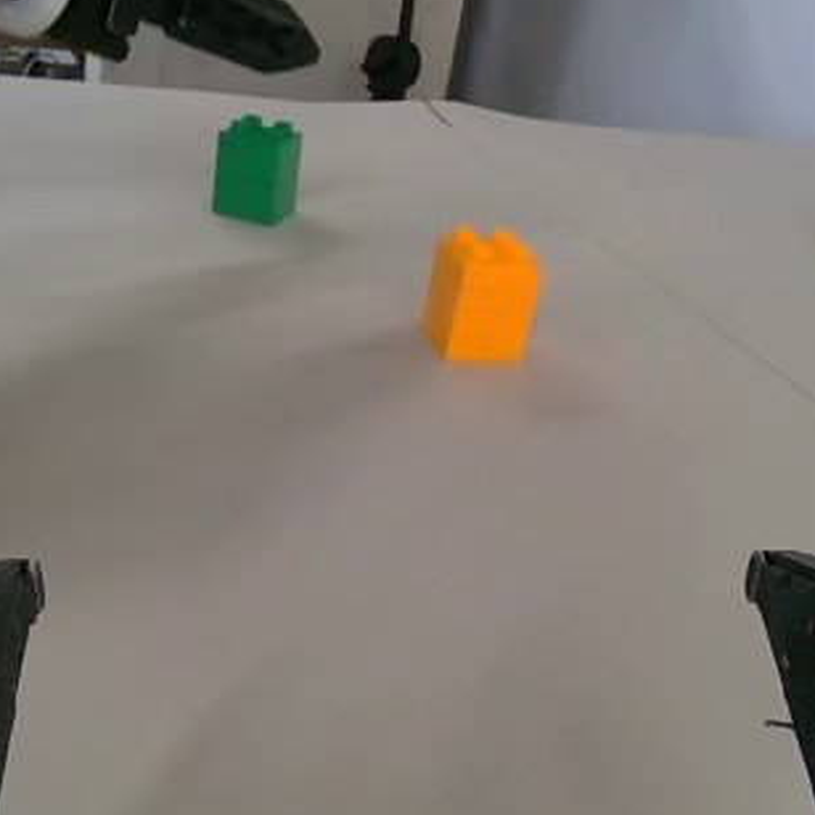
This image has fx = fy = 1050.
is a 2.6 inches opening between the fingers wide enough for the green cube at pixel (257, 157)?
yes
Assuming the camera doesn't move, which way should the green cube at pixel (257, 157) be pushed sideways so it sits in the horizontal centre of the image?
right
